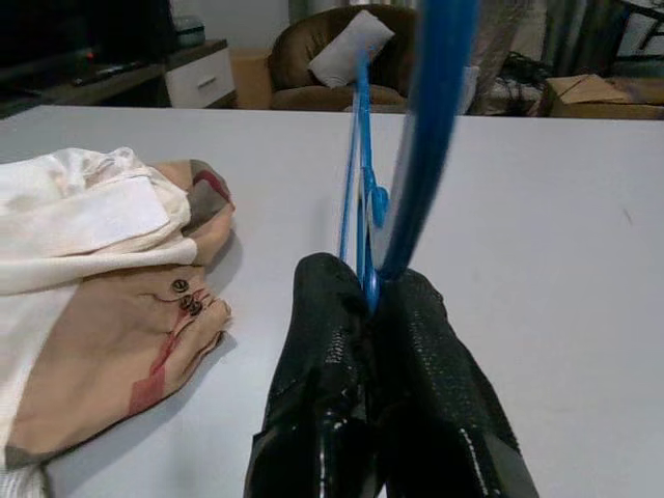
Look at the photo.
### When you look at this photo, can you tell me which of the two, the point at 168,182 or the point at 141,327, is positioned farther away from the camera that took it? Format: JSON
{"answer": "point at 168,182"}

### When you look at this photo, can you tell me which of the two, the point at 512,291 or the point at 219,386, is positioned farther away from the camera that took it? Format: JSON
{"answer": "point at 512,291"}

### When you look at this photo, can you tell me which of the two, the point at 381,313 or the point at 92,461, is positioned farther away from the camera that took it? Format: JSON
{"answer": "point at 92,461"}

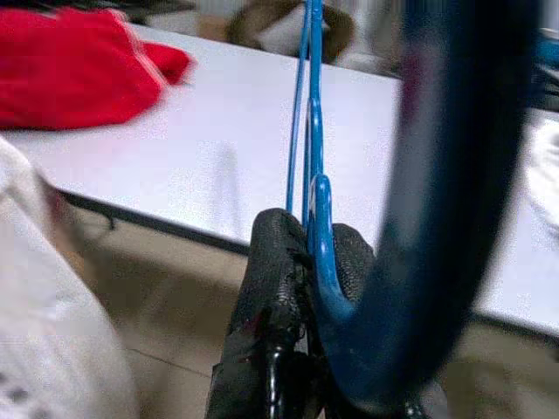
### When you look at this photo, can you tell me which of the two, the point at 492,308 or the point at 139,79, is positioned farther away from the camera that took it? Format: JSON
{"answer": "point at 139,79"}

### When you look at this photo, can you tell me which of the two, the point at 58,168 or the point at 438,319, is positioned farther away from the camera that took it? Format: JSON
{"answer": "point at 58,168"}

### When you look at this photo, can you tell me which of the two, the point at 165,175 or the point at 426,353, is positioned farther away from the camera that took it? Format: JSON
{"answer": "point at 165,175"}

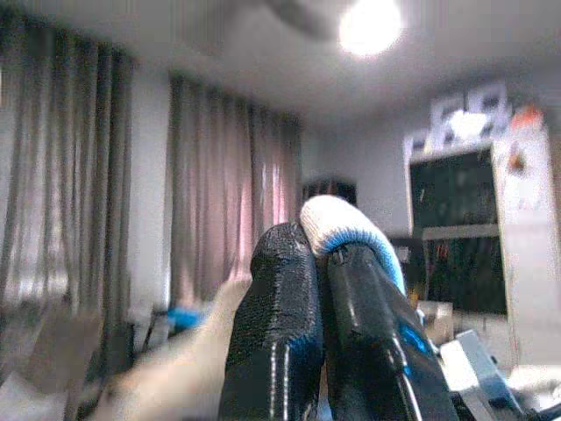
### When you look at this photo, can you tell me which of the two, the point at 343,207 or the point at 296,273, is positioned farther away from the camera that took it? Format: JSON
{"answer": "point at 343,207"}

### When you look at this photo, can you tell me which of the two, the point at 248,297 or the point at 275,231, is positioned farther away from the camera that took it? Format: JSON
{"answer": "point at 275,231"}

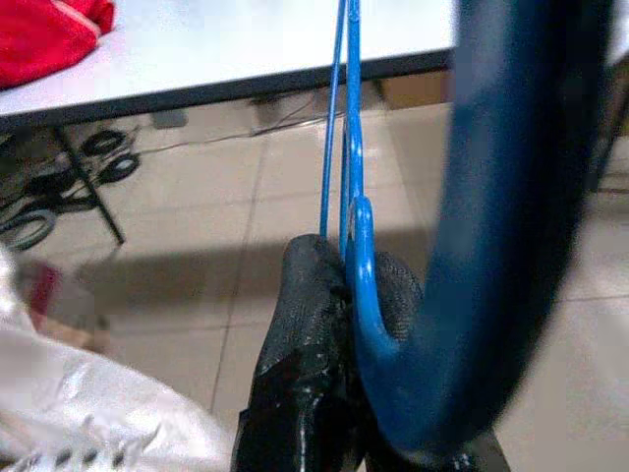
### When you look at this photo, can you tell me which of the two, the point at 39,90 or the point at 469,374, is positioned farther away from the camera that took it? Format: JSON
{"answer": "point at 39,90"}

